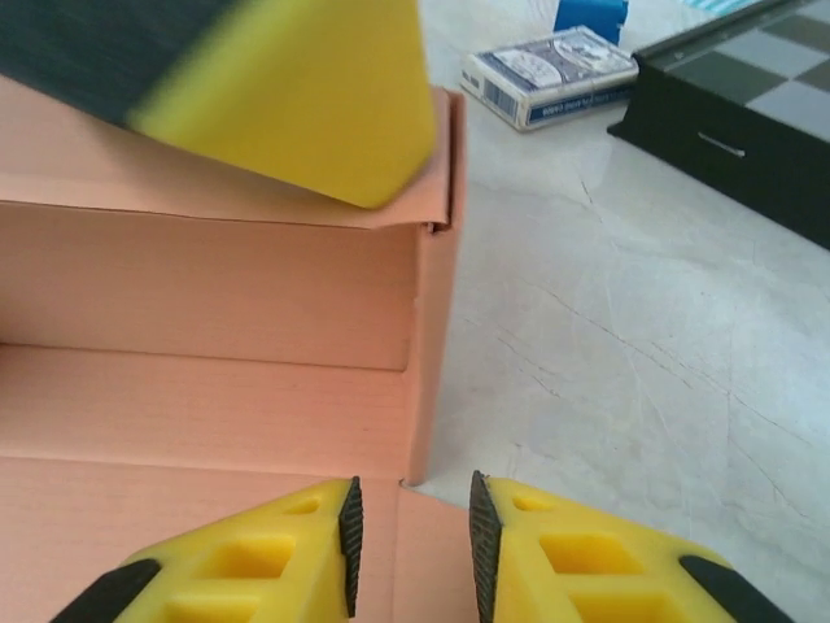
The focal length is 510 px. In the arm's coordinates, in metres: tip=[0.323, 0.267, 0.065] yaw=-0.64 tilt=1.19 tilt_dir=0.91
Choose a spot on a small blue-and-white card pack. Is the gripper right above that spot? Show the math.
Small blue-and-white card pack: at (551, 78)
Going straight down, the gripper lands at: (409, 584)
Gap right in the picture ≈ 0.078 m
Gap up in the picture ≈ 0.244 m
Picture right, in the arm's axes = (cos(yaw), sin(yaw)) = (cos(-0.64), sin(-0.64)) = (0.802, -0.597)
Picture up, in the arm's axes = (-sin(yaw), cos(yaw)) = (0.597, 0.802)
Move = gap right · picture right + gap up · picture up = 0.078 · (0.802, -0.597) + 0.244 · (0.597, 0.802) = (0.208, 0.149) m
Goal = tip + move = (0.323, 0.267) + (0.208, 0.149) = (0.531, 0.416) m
Length of the move = √(0.208² + 0.149²) = 0.256 m
Lined up (within 0.02 m)? 0.256 ≥ 0.02, so no
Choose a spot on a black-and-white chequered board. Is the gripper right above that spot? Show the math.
Black-and-white chequered board: at (752, 117)
Going straight down, the gripper lands at: (409, 584)
Gap right in the picture ≈ 0.146 m
Gap up in the picture ≈ 0.169 m
Picture right, in the arm's axes = (cos(yaw), sin(yaw)) = (cos(-0.64), sin(-0.64)) = (0.802, -0.597)
Picture up, in the arm's axes = (-sin(yaw), cos(yaw)) = (0.597, 0.802)
Move = gap right · picture right + gap up · picture up = 0.146 · (0.802, -0.597) + 0.169 · (0.597, 0.802) = (0.218, 0.048) m
Goal = tip + move = (0.323, 0.267) + (0.218, 0.048) = (0.541, 0.315) m
Length of the move = √(0.218² + 0.048²) = 0.223 m
Lined up (within 0.02 m)? 0.223 ≥ 0.02, so no
